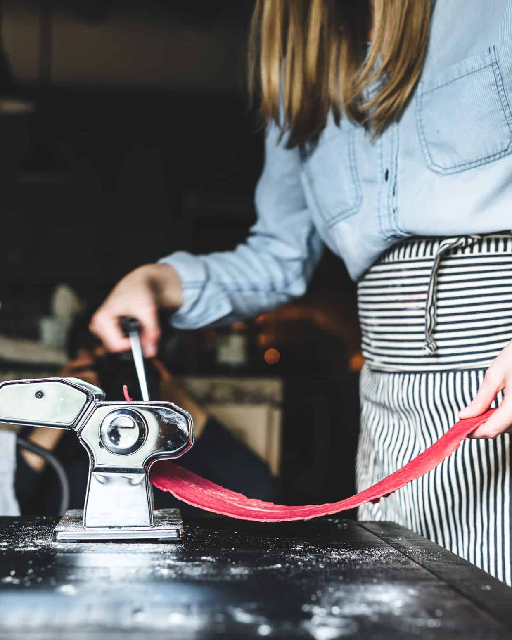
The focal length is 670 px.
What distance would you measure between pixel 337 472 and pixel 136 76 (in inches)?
115

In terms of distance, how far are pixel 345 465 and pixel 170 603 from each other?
3.52 meters

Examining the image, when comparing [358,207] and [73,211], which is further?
[73,211]

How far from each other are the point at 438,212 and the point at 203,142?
434cm

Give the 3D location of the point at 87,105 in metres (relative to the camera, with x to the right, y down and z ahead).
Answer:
(-1.21, -1.53, 4.77)

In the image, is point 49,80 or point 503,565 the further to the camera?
point 49,80

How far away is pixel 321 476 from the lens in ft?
12.4

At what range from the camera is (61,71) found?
14.6 ft

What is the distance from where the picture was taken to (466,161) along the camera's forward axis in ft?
2.47

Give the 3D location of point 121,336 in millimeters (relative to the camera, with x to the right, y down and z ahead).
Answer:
(-161, 19, 795)

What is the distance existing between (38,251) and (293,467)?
95.4 inches

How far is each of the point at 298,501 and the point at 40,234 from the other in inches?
106

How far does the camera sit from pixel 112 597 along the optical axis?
428mm

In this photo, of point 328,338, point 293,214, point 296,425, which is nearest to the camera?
point 293,214

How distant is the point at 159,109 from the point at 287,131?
4.15 m

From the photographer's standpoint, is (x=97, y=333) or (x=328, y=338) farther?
(x=328, y=338)

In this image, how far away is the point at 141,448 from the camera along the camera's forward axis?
605 mm

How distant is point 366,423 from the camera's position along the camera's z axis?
3.13 feet

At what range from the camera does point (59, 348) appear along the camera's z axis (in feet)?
10.7

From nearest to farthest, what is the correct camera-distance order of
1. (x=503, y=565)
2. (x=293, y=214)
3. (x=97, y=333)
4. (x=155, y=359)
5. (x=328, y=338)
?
(x=503, y=565) → (x=97, y=333) → (x=293, y=214) → (x=155, y=359) → (x=328, y=338)

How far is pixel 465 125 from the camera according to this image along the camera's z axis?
0.75 metres

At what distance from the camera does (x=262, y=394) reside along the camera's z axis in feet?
10.4

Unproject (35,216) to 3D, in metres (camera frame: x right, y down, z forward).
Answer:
(-1.57, -0.74, 4.76)
